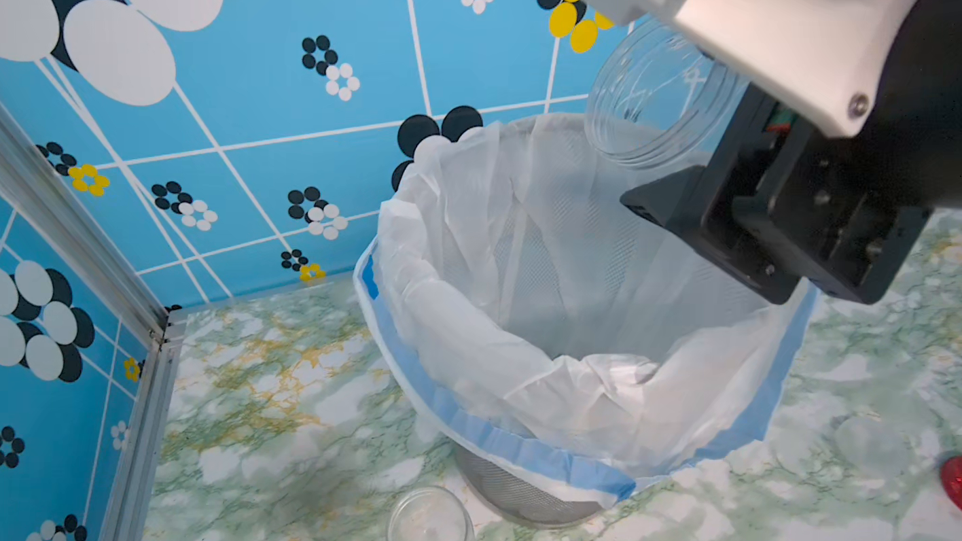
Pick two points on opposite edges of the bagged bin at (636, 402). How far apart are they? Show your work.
Real size ≈ 27.7 cm
Edges: (382, 206), (769, 418)
Size in the image = √((769 - 382)² + (418 - 206)²) = 441 px
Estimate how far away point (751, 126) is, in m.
0.14
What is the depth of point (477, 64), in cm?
54.1
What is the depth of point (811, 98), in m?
0.12
